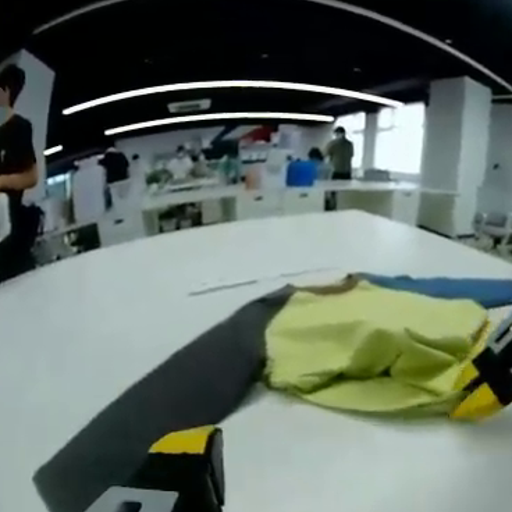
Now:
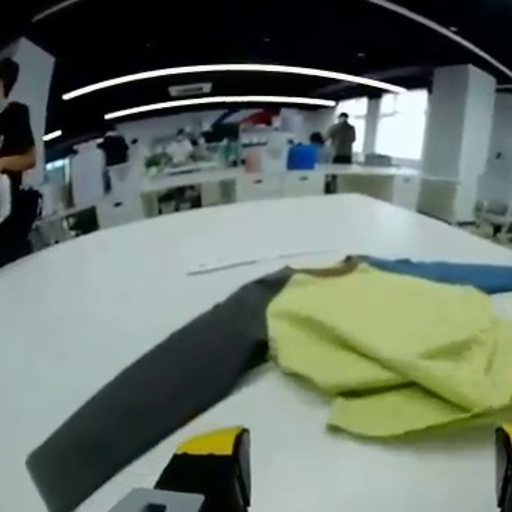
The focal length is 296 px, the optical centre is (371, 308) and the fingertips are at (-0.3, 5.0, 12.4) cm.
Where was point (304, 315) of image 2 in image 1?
[304, 332]
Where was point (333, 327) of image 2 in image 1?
[333, 344]
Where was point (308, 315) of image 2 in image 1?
[308, 332]
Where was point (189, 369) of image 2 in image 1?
[193, 386]
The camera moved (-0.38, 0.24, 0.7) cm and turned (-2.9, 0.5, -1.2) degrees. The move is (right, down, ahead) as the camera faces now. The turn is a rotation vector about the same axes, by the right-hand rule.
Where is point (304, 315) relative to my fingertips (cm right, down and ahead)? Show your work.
In image 1: (304, 332)
Lens distortion: small
Without the rotation = (304, 332) rotated by (2.9, -0.5, 1.2) degrees = (301, 316)
Shift in x = 301 - 304 = -3 px, too small to triangulate
Depth ~ 35.0 cm
Right of the camera ~ -8.1 cm
Down from the camera ~ 0.8 cm
From the fingertips = (right, down, depth) - fingertips = (-8.1, 0.8, 35.0) - (-0.3, 5.0, 12.4) = (-7.8, -4.2, 22.6) cm
Would the fingertips close on that exact spot? no
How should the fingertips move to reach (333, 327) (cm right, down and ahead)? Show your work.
In image 1: (333, 344)
Lens distortion: small
Without the rotation = (333, 344) rotated by (2.9, -0.5, 1.2) degrees = (330, 328)
Shift in x = 330 - 333 = -3 px, too small to triangulate
Depth ~ 32.7 cm
Right of the camera = (x - centre x) * depth / focal length = (333 - 371) * 32.7 / 296 = -4.2 cm
Down from the camera = (y - centre y) * depth / focal length = (327 - 308) * 32.7 / 296 = 2.1 cm
From the fingertips = (right, down, depth) - fingertips = (-4.2, 2.1, 32.7) - (-0.3, 5.0, 12.4) = (-3.9, -2.9, 20.3) cm
Would the fingertips close on that exact spot? no
